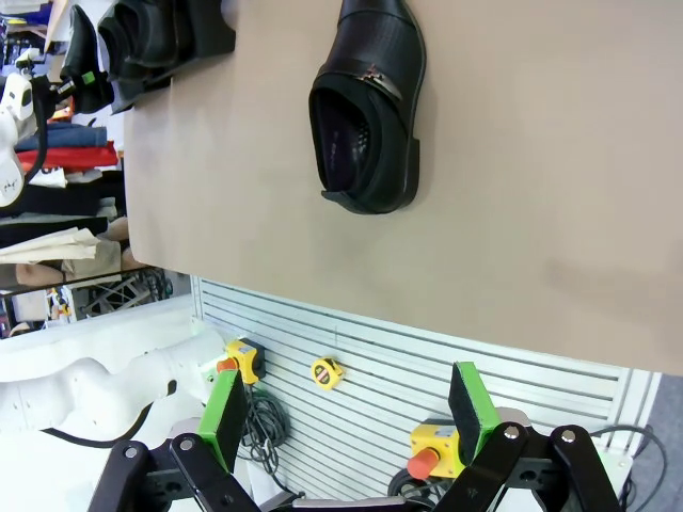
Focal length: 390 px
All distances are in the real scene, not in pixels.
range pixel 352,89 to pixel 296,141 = 18.7 centimeters
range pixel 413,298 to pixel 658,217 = 26.7 centimeters
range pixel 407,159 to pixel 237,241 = 35.1 centimeters
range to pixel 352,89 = 31.4 centimeters
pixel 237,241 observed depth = 60.7 centimeters
